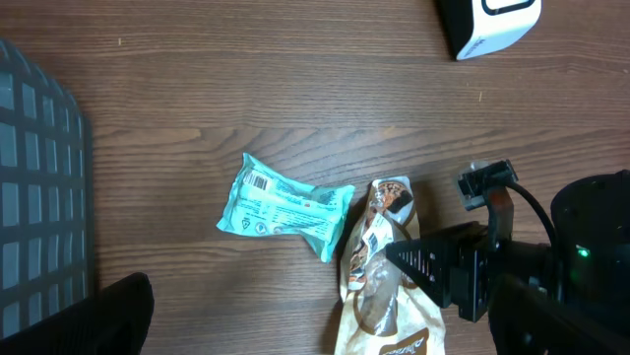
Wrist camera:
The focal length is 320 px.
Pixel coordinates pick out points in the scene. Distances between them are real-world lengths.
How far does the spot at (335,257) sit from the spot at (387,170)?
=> 12.0 centimeters
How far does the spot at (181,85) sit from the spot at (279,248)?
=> 21.0 centimeters
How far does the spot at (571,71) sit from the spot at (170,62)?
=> 51.9 centimeters
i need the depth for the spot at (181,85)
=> 35.2 centimeters
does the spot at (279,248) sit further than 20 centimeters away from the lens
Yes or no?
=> Yes
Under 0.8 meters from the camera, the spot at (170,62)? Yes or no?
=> Yes
